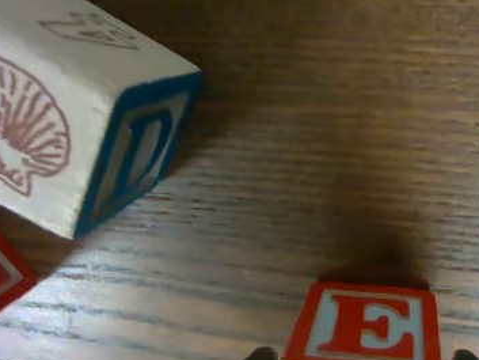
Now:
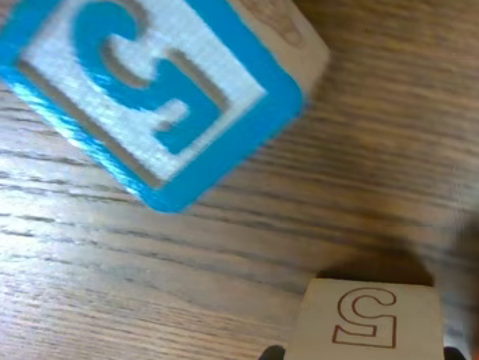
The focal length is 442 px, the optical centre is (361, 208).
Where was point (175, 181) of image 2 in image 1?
moved
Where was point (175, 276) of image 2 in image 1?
out of view
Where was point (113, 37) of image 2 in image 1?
out of view
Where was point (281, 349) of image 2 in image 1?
on the gripper
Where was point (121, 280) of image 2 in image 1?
out of view
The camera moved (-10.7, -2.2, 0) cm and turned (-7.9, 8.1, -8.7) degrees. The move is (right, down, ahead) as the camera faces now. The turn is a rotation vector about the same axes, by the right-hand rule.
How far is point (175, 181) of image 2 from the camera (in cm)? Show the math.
In image 1: it moved, so can't triangulate
Estimated depth: about 6.2 cm
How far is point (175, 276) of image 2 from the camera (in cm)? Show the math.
In image 1: out of view, so can't triangulate
Estimated depth: about 11.0 cm
